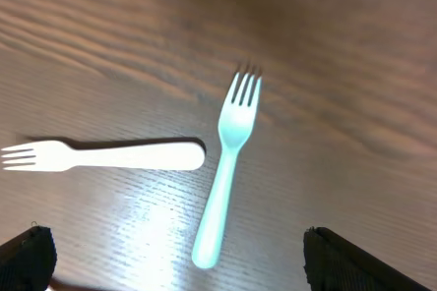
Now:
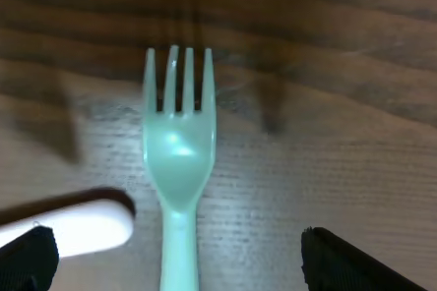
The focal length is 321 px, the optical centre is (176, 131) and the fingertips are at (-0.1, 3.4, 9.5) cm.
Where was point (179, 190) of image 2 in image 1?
[233, 138]
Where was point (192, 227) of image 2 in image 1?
[235, 157]
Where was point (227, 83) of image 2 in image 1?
[263, 98]
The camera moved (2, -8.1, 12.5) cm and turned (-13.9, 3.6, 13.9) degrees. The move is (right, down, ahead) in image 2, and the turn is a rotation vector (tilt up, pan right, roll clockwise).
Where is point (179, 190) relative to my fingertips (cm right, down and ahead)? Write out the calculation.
In image 1: (233, 138)
Lens distortion: small
Corrected for the turn = (233, 138) rotated by (13.9, -3.6, -13.9) degrees = (204, 48)
Parallax in y = 48 − 190 = -142 px
Pixels from centre = 48 − 131 = -83 px
Depth = (focal length × move down − pixels from centre × move ahead) ÷ parallax = (321 × (-8.1) − (-83) × 12.5) ÷ (-142) = (-2600.1 − (-1037.5)) ÷ (-142) = -1562.6 ÷ (-142) = 11.0 cm
Right of the camera = (x − centre x) × depth ÷ focal length = (179 − 176) × 11.0 ÷ 321 = 0.1 cm
Down from the camera = (y − centre y) × depth ÷ focal length = (190 − 131) × 11.0 ÷ 321 = 2.0 cm
Offset = (right, down, depth) − fingertips = (0.1, 2.0, 11.0) − (-0.1, 3.4, 9.5) = (0.2, -1.4, 1.5) cm
Between the fingers? no
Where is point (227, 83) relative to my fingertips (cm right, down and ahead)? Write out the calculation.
In image 1: (263, 98)
Lens distortion: small
Corrected for the turn = (263, 98) rotated by (13.9, -3.6, -13.9) degrees = (226, -2)
Parallax in y = -2 − 83 = -85 px
Pixels from centre = -2 − 131 = -133 px
Depth = (focal length × move down − pixels from centre × move ahead) ÷ parallax = (321 × (-8.1) − (-133) × 12.5) ÷ (-85) = (-2600.1 − (-1662.5)) ÷ (-85) = -937.6 ÷ (-85) = 11.0 cm
Right of the camera = (x − centre x) × depth ÷ focal length = (227 − 176) × 11.0 ÷ 321 = 1.7 cm
Down from the camera = (y − centre y) × depth ÷ focal length = (83 − 131) × 11.0 ÷ 321 = -1.6 cm
Offset = (right, down, depth) − fingertips = (1.7, -1.6, 11.0) − (-0.1, 3.4, 9.5) = (1.8, -5.0, 1.5) cm
Between the fingers? no
